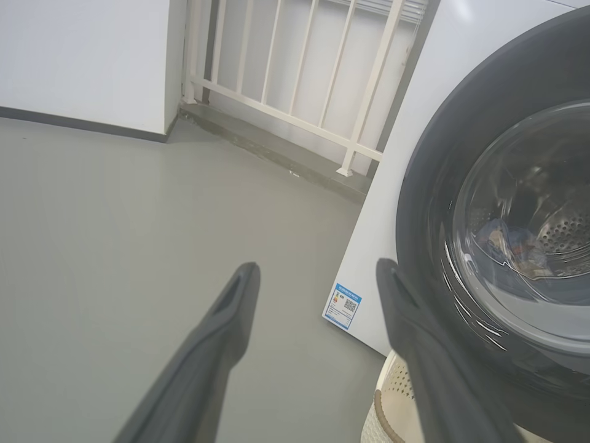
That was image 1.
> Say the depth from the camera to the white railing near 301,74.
127.4 cm
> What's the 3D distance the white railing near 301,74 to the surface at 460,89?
100.5 cm
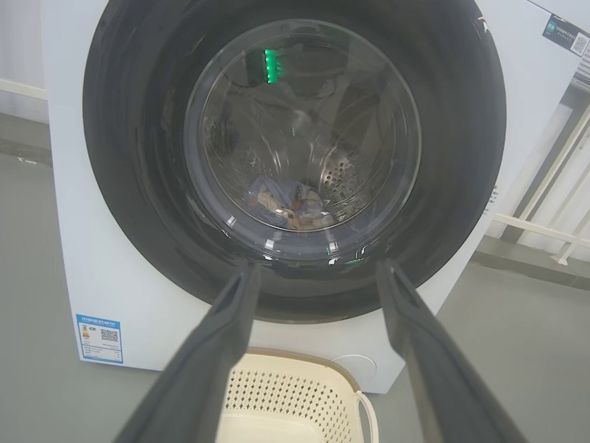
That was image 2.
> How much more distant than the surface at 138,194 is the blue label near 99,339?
14.3 cm
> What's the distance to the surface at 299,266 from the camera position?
42.2 cm
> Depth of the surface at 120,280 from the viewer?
44.8 cm
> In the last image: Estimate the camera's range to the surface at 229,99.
36.0 cm
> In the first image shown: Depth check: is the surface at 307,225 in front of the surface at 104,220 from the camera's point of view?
no
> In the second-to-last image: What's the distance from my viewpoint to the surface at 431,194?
46.9 cm
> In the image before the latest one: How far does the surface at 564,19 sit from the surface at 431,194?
28.1 cm
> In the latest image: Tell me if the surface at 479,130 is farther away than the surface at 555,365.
no
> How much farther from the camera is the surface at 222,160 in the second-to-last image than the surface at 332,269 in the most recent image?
98.6 cm
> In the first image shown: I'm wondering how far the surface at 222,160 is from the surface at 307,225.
57.7 cm
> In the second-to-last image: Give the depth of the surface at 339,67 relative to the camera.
117.9 cm
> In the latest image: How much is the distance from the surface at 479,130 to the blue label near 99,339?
62.6 cm
